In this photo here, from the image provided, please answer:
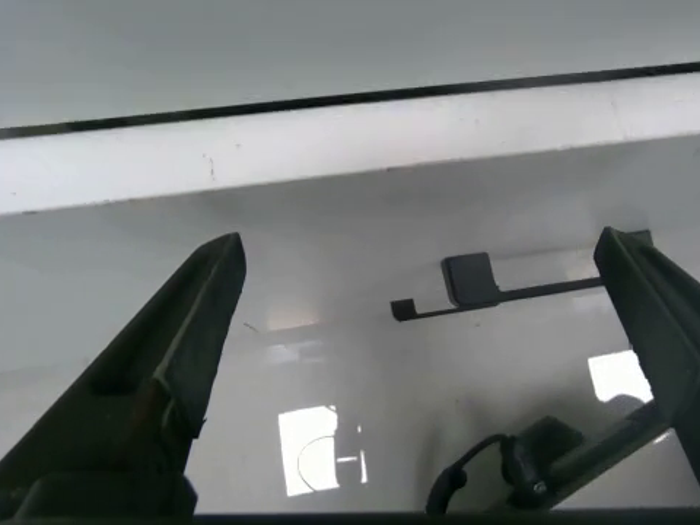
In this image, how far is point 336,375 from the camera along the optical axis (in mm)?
685

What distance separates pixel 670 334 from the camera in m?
0.090

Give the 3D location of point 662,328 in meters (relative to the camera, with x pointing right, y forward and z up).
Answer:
(0.065, 0.093, -0.014)

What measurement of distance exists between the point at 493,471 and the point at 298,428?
31.5 cm

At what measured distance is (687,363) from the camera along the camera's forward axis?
3.32 inches

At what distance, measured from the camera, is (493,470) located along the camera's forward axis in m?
0.450

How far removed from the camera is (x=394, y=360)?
0.681 metres

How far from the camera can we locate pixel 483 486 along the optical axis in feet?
1.470

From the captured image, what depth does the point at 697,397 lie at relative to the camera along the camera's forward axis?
82mm

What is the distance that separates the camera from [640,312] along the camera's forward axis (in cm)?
10.2

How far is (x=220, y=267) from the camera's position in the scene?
0.114m

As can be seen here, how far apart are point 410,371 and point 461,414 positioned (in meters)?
0.095

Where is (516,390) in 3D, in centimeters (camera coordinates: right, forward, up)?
(24.2, 66.9, -18.6)

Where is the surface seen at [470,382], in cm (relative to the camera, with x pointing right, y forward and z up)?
(17.4, 67.2, -17.4)
